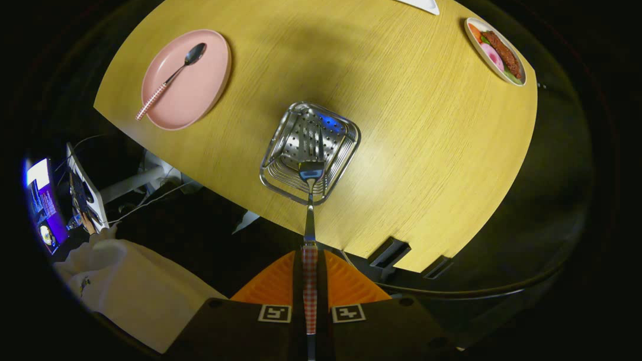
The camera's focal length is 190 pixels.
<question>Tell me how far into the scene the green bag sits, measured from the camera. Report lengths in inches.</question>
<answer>green bag not visible</answer>
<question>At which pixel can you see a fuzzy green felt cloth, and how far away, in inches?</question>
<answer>not in this picture</answer>
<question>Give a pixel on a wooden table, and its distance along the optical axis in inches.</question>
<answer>(401, 136), 10 inches</answer>
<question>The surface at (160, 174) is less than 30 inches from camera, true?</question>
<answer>no</answer>
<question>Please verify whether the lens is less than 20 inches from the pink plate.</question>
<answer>yes</answer>
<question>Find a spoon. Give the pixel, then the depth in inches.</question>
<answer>(172, 80), 8 inches</answer>
